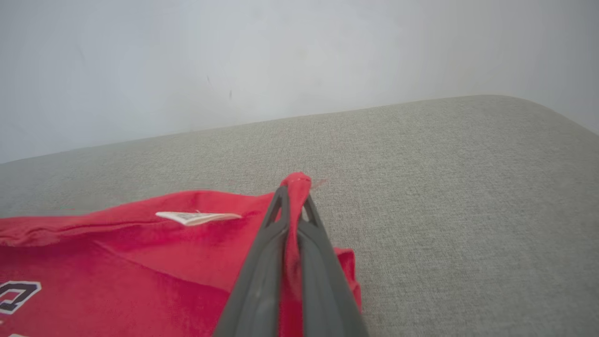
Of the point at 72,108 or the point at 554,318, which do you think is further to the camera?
the point at 72,108

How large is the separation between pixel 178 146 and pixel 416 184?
293 mm

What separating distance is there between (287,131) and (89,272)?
9.31 inches

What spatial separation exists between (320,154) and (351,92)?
27.7 centimetres

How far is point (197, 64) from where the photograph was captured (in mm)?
433

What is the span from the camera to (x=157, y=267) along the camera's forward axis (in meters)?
0.152

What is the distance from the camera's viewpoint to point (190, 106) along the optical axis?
1.593ft

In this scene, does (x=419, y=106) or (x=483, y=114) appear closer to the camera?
(x=483, y=114)

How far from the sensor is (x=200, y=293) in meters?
0.138

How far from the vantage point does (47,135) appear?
0.539 m

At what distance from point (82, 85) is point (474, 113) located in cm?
70.7

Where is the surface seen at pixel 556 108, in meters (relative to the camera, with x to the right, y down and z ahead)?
(0.529, -0.162, 0.452)

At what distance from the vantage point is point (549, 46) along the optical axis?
15.19 inches

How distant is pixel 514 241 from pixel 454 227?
1.38 inches

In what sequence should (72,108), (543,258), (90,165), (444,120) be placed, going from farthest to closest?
(72,108), (90,165), (444,120), (543,258)

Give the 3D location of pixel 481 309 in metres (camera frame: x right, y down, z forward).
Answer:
(0.095, 0.065, 0.117)

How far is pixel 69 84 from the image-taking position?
45.9 centimetres

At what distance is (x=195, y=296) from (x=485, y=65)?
57.0cm

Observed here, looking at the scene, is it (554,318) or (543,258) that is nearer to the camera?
(554,318)

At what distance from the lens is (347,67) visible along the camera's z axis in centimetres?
42.8

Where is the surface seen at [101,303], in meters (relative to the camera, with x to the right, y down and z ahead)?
(-0.128, 0.075, 0.141)

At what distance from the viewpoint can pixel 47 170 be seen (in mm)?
311

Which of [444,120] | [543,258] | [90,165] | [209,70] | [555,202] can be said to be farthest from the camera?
[209,70]
